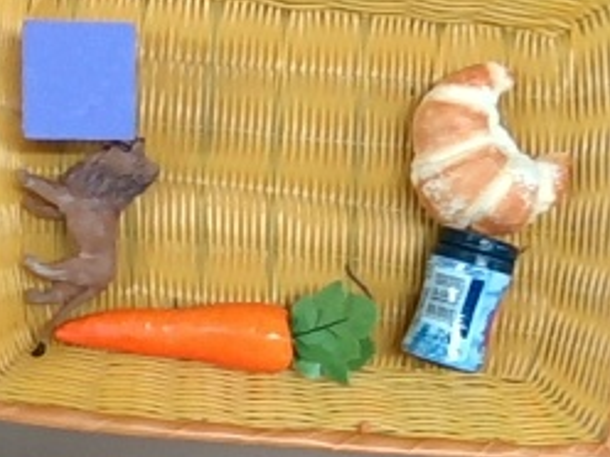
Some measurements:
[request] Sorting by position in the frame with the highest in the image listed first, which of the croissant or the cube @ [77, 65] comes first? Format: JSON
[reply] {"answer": "the cube"}
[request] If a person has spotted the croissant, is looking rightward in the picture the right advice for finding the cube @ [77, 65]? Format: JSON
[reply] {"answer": "no"}
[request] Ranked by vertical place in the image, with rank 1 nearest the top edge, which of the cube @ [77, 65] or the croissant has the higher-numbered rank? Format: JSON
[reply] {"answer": "the croissant"}
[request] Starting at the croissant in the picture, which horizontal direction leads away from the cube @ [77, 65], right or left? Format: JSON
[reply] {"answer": "right"}
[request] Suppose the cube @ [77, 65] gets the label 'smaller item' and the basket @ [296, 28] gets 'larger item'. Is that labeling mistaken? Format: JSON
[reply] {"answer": "no"}
